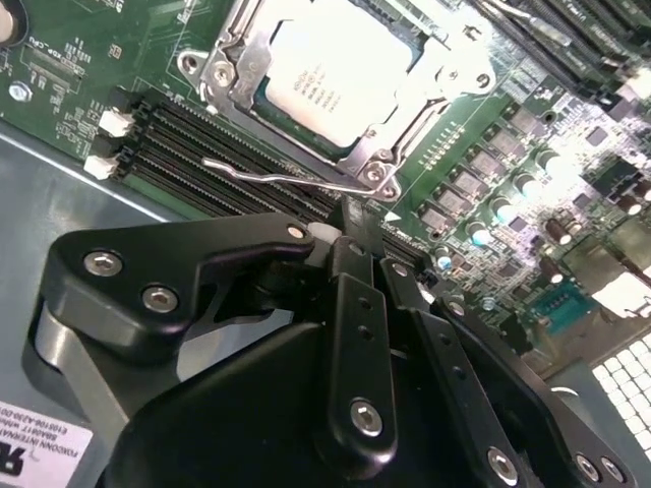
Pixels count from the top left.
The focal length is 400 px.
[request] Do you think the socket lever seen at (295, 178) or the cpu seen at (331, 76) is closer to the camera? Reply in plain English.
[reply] Between the socket lever seen at (295, 178) and the cpu seen at (331, 76), the lens is nearest to the cpu.
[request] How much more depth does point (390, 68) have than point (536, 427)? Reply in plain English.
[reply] The offset in depth of point (390, 68) relative to point (536, 427) is 0.058 meters.
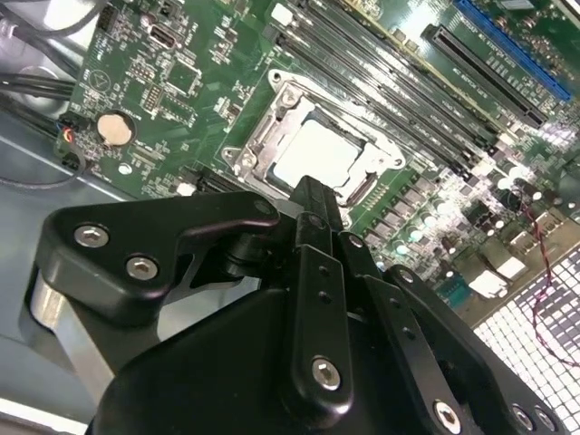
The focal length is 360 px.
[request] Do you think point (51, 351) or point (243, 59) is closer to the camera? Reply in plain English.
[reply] Between point (51, 351) and point (243, 59), the lens is nearest to point (51, 351).
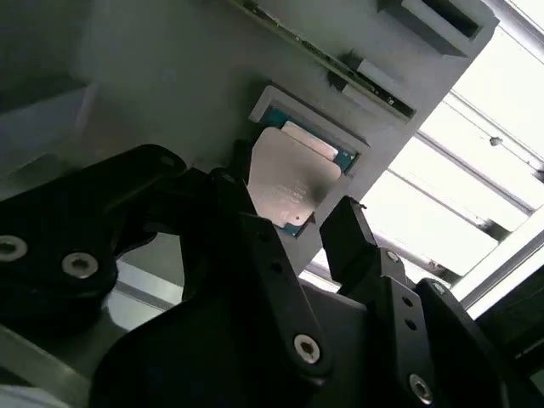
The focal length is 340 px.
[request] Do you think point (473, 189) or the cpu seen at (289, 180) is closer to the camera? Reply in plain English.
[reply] Between point (473, 189) and the cpu seen at (289, 180), the lens is nearest to the cpu seen at (289, 180).
